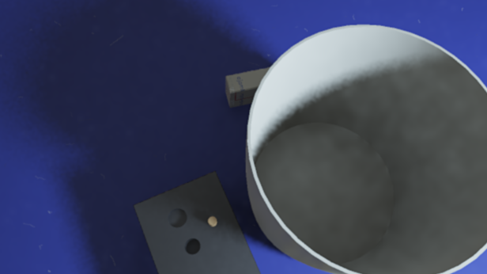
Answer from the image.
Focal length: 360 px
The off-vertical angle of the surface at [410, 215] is 6°.
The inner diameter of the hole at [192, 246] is 1cm.
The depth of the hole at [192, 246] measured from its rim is 1cm.
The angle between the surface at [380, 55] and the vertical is 2°.
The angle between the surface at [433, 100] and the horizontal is 87°.
